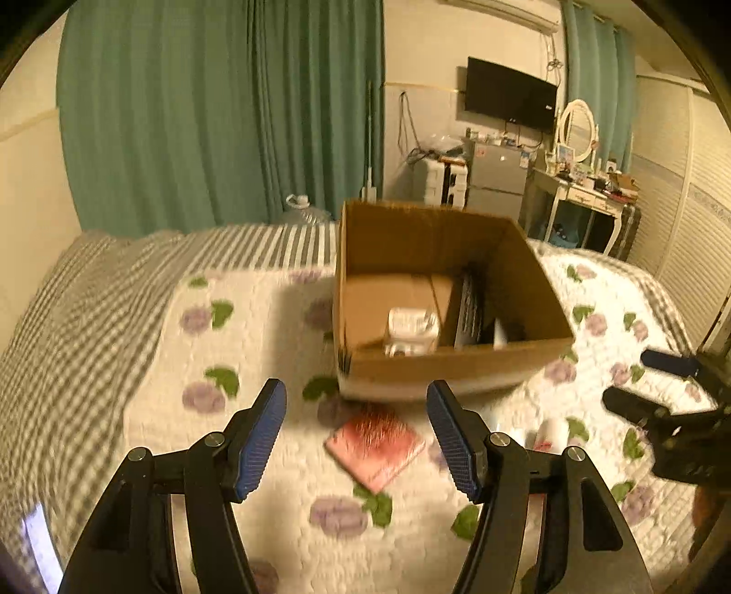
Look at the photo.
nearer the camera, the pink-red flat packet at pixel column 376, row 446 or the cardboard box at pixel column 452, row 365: The cardboard box
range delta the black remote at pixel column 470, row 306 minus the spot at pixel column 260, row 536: 16.8 centimetres
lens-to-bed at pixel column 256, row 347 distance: 29.9 centimetres
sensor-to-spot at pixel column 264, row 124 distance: 164.8 centimetres
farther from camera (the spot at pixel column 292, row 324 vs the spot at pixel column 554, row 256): The spot at pixel column 554, row 256
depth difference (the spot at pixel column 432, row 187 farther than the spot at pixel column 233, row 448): 143.6 centimetres
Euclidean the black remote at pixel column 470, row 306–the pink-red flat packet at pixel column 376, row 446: 19.9 centimetres
